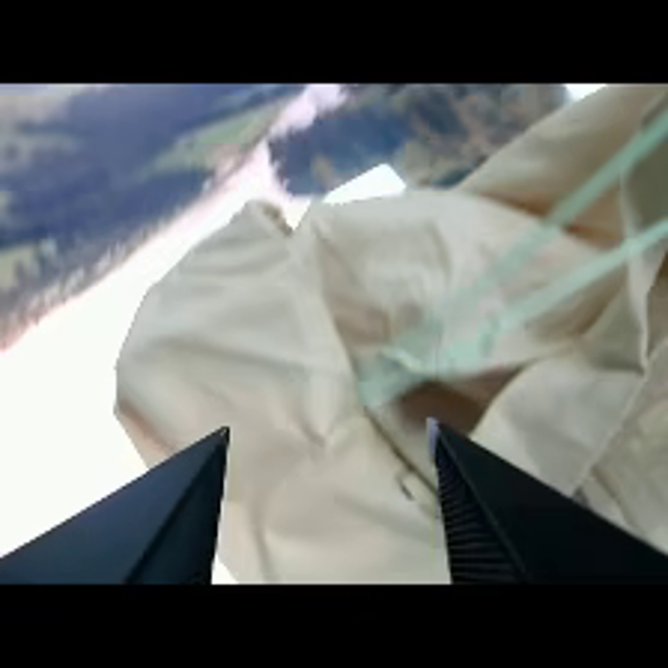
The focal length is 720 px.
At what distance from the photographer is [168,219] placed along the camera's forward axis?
496mm

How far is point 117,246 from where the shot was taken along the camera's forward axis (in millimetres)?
484

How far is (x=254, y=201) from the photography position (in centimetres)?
49.4

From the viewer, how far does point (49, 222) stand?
48.9 cm

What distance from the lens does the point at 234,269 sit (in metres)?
0.460

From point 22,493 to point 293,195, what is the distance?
26.5 cm

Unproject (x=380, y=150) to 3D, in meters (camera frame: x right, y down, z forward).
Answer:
(0.050, -0.142, 0.523)

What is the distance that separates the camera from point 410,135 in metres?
0.528

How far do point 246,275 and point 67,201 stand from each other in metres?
0.146

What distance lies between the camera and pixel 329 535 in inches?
15.93

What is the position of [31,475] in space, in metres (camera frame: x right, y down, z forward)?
(-0.165, 0.077, 0.422)

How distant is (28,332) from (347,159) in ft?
0.822

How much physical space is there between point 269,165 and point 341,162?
0.052 metres

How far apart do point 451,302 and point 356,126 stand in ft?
0.585

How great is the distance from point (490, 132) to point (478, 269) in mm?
155

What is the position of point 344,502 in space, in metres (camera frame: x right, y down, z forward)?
(0.019, 0.090, 0.410)

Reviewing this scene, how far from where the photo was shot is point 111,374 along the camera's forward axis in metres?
0.450

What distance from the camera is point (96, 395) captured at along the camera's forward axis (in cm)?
44.3
